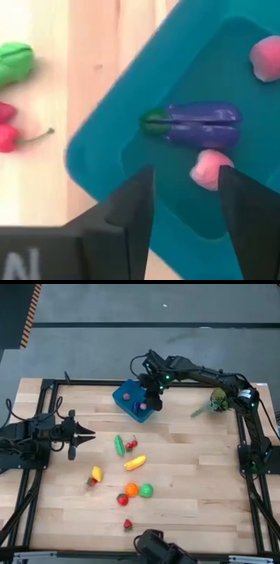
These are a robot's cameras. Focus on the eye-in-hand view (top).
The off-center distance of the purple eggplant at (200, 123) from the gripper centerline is 1.8cm right.
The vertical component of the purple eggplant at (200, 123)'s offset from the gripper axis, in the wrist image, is 0.3cm up.
